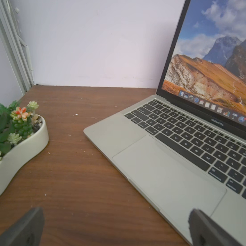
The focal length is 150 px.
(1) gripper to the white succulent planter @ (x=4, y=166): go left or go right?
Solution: It's left for the white succulent planter @ (x=4, y=166).
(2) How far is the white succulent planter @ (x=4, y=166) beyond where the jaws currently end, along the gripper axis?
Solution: Something like 4.0in.
